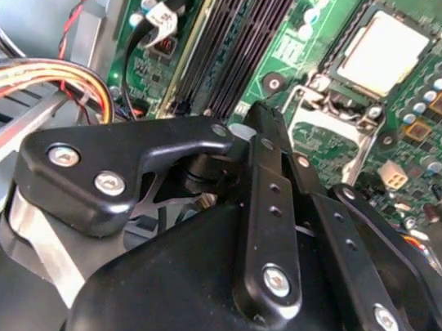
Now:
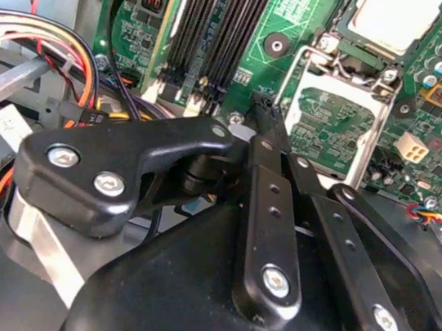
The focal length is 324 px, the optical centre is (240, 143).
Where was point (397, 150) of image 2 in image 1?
[380, 177]
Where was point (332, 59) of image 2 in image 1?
[323, 97]
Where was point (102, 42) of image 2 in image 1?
[115, 75]
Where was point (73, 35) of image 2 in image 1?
[93, 76]
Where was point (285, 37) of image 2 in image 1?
[282, 76]
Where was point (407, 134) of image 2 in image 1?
[389, 162]
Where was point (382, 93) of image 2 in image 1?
[367, 127]
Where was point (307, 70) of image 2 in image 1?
[301, 106]
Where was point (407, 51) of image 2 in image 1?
[389, 93]
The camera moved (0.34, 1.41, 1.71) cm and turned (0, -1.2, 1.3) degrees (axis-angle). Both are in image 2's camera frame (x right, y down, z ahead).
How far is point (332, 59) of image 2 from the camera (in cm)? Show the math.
In image 1: (323, 97)
Lens distortion: small
Without the rotation = (323, 97) rotated by (0, 1.2, -1.3) degrees = (329, 95)
Parallax in y = 95 - 59 = 36 px
Pixels from centre = 95 - 143 = -48 px
Depth = (focal length * move down - pixels from centre * move ahead) / parallax = (324 * 1.41 - (-48) * 1.71) / 36 = (456.84 - (-82.08)) / 36 = 538.92 / 36 = 15.0 cm
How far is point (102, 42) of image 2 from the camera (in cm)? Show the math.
In image 1: (115, 75)
Lens distortion: small
Without the rotation = (115, 75) rotated by (0, 1.2, -1.3) degrees = (121, 78)
Parallax in y = 78 - 42 = 36 px
Pixels from centre = 78 - 143 = -65 px
Depth = (focal length * move down - pixels from centre * move ahead) / parallax = (324 * 1.41 - (-65) * 1.71) / 36 = (456.84 - (-111.15)) / 36 = 567.99 / 36 = 15.8 cm
